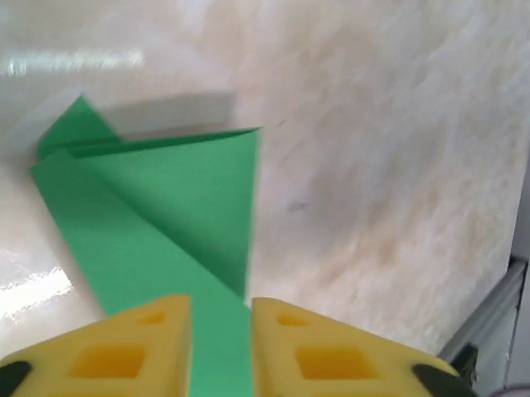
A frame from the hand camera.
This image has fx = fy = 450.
- Please say whether the paper at <151, 213> lies to the right of the robot's hand.
(a) No
(b) Yes
- a
- Estimate depth: the paper at <151, 213>.
(a) 14.6 centimetres
(b) 9.6 centimetres
(c) 22.3 centimetres
(d) 6.3 centimetres
- a
